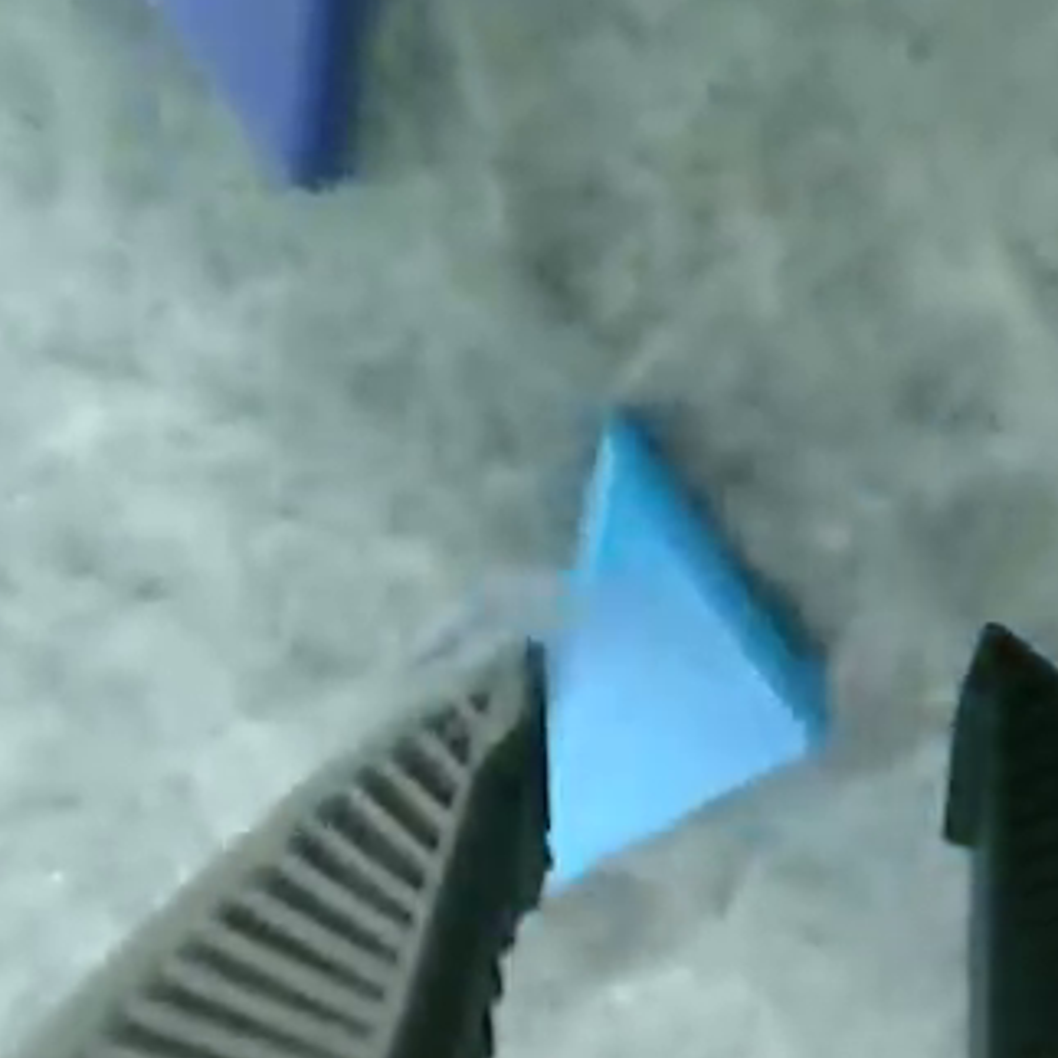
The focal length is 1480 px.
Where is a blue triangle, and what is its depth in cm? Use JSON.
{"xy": [682, 696], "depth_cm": 12.7}
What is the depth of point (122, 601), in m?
0.13
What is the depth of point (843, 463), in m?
0.12
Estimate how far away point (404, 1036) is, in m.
0.09
